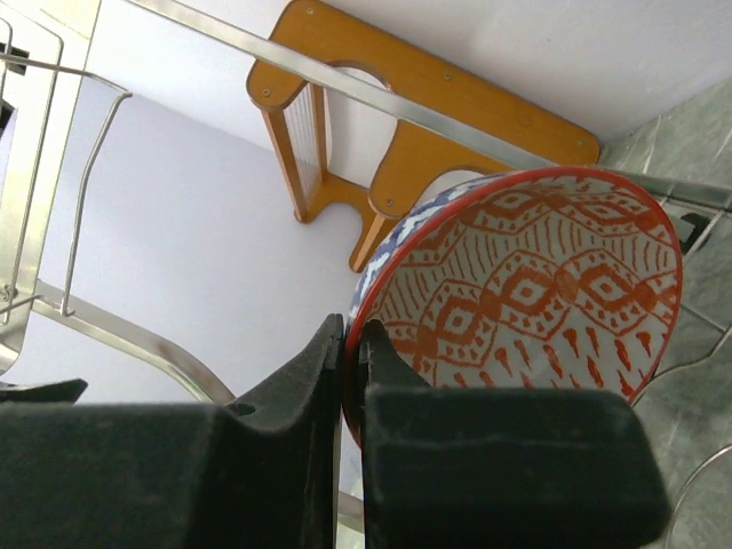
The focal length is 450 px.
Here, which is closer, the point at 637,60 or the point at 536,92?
the point at 637,60

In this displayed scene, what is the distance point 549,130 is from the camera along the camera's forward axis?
1.308 feet

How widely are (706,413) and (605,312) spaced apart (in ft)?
0.25

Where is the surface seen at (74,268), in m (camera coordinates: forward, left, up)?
(0.835, 0.562, 0.006)

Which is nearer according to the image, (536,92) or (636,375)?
(636,375)

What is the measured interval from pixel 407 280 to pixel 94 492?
13.7cm

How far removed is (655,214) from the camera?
0.15 meters

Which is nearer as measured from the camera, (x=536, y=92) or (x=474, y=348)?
(x=474, y=348)

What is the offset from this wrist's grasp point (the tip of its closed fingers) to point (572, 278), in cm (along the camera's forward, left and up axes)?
(2.2, -7.9, 1.4)

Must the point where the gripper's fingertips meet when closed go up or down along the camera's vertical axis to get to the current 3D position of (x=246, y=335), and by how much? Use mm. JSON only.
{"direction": "down", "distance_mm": 105}

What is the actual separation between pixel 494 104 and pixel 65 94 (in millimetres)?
319

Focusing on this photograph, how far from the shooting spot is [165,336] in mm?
838

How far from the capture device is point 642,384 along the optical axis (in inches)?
6.62

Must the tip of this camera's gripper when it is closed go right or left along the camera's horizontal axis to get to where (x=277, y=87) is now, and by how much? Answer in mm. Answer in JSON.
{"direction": "left", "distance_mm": 80}

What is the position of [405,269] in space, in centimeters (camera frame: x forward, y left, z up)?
(16.1, -1.1, 0.1)

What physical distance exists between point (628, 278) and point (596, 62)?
0.23 metres

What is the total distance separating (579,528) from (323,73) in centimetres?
24.0

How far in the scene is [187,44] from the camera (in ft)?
1.95

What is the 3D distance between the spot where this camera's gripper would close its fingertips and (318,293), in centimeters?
72.4

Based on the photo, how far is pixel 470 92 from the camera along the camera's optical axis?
0.40 m

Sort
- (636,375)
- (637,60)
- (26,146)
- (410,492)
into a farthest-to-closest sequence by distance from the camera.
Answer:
(637,60) → (26,146) → (636,375) → (410,492)

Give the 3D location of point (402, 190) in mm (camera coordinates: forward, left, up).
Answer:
(382, -23, 69)

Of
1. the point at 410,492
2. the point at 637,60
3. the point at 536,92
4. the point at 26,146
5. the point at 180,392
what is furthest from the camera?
the point at 180,392

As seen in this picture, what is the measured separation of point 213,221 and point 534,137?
25.49 inches

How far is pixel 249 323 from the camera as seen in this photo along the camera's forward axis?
2.794 ft

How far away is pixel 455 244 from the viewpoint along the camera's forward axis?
16.3cm

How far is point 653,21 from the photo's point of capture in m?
0.27
